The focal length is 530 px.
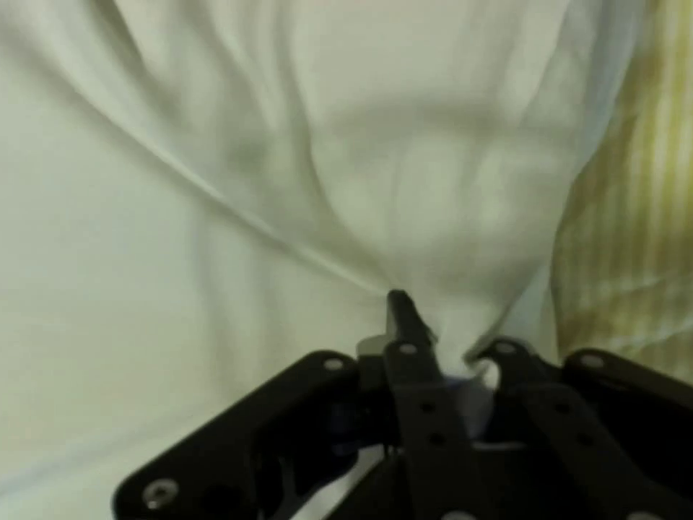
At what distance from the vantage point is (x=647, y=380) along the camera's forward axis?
11.4 cm

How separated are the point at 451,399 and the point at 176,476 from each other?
0.05m

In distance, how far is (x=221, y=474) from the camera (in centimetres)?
8.7

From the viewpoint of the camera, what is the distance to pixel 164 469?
0.289ft

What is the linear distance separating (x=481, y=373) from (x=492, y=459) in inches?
1.30

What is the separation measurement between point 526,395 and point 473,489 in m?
0.03

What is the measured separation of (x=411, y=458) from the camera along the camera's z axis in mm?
84

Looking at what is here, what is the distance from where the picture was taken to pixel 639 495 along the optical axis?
0.245ft

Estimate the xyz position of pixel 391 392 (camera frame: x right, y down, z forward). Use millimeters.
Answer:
(9, 26, 105)

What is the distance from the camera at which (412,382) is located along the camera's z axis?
0.359ft

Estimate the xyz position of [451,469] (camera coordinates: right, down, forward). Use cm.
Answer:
(1.6, 3.2, 8.1)

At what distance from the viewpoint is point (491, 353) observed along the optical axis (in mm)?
127

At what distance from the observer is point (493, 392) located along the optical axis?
118mm

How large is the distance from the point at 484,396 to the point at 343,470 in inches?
1.47

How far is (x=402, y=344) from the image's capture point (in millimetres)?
132

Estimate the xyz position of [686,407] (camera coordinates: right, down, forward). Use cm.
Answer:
(6.6, 2.9, 10.5)

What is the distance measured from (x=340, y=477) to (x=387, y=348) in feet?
0.10

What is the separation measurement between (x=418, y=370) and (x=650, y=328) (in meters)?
0.15
